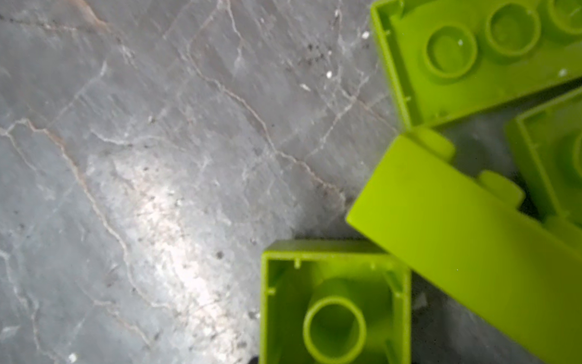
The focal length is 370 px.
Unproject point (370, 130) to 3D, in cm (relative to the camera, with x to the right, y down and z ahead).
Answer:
(2.2, -1.3, 9.9)

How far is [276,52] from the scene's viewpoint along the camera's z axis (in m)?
0.104

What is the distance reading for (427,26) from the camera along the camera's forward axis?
0.289 ft

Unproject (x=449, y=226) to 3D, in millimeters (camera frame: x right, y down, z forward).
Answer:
(30, 8, 65)

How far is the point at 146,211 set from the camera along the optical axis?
11.0 cm

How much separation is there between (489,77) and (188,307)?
99 millimetres

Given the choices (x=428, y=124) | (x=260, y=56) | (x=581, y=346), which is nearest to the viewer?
(x=581, y=346)

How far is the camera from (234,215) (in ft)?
0.346

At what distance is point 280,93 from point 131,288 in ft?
0.218

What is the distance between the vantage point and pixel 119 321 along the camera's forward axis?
11.1 centimetres

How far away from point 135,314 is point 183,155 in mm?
44

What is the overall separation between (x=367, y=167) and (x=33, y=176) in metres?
0.097

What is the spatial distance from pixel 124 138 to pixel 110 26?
0.031 meters

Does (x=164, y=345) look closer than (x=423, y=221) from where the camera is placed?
No

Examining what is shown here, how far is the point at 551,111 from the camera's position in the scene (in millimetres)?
81

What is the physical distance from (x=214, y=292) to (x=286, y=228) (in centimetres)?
2.6

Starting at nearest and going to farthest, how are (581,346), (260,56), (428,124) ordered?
(581,346) → (428,124) → (260,56)

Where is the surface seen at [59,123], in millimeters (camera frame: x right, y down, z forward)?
(-67, -16, 115)

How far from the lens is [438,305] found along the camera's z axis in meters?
0.095

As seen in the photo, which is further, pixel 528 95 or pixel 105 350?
pixel 105 350

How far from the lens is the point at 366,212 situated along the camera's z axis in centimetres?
6.8

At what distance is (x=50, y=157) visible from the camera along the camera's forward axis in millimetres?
116
